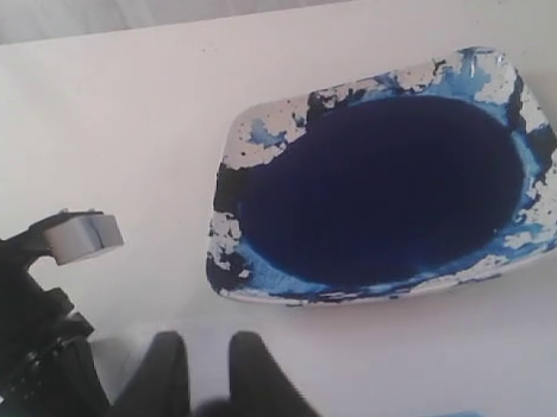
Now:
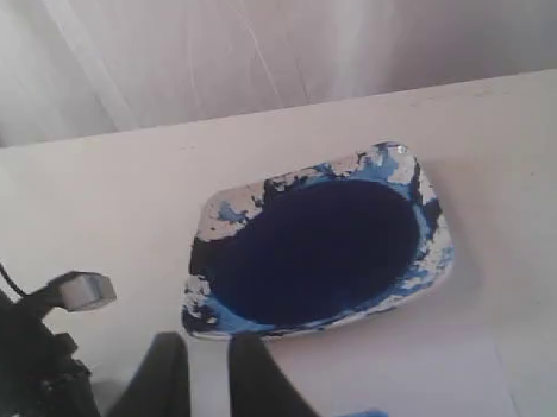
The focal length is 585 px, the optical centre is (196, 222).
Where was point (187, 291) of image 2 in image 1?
[212, 233]
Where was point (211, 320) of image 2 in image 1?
[243, 273]
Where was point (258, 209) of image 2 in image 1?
[301, 130]
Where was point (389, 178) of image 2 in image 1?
[477, 95]
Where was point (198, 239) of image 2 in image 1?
[224, 166]
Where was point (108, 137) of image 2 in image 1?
[118, 35]
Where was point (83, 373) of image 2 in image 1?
[82, 335]
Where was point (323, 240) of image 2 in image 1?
[388, 174]
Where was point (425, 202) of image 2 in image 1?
[530, 129]
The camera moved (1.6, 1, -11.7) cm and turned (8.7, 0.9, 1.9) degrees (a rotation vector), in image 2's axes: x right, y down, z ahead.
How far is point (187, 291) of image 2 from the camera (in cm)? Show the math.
In image 1: (212, 233)
Lens distortion: small
Corrected for the turn = (212, 233) rotated by (-8.7, -0.9, -1.9) degrees = (205, 322)
Disparity in y = 322 - 291 = 31 px
Pixels from centre = 322 - 222 = 100 px
Depth = (focal length × move down - pixels from centre × move ahead) / disparity = (585 × 1 - 100 × (-11.7)) / 31 = (585 - (-1170)) / 31 = 1755 / 31 = 56.6 cm
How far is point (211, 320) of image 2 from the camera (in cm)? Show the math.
In image 1: (243, 273)
Lens distortion: small
Corrected for the turn = (243, 273) rotated by (-8.7, -0.9, -1.9) degrees = (238, 363)
Disparity in y = 363 - 320 = 43 px
Pixels from centre = 363 - 222 = 141 px
Depth = (focal length × move down - pixels from centre × move ahead) / disparity = (585 × 1 - 141 × (-11.7)) / 43 = (585 - (-1649.7)) / 43 = 2234.7 / 43 = 52.0 cm
